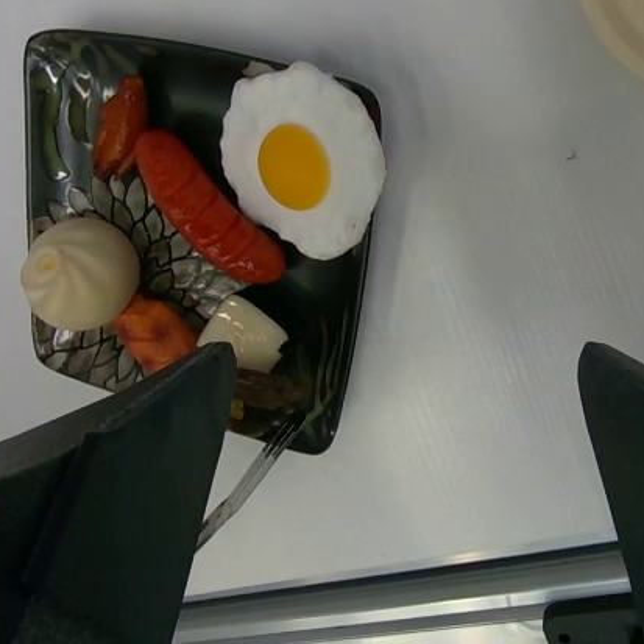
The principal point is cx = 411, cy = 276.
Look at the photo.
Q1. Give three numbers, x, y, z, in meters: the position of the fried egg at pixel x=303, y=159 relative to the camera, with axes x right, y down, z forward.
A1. -0.048, -0.052, 0.273

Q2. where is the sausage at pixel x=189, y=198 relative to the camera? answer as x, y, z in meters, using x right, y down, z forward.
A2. -0.105, -0.037, 0.289

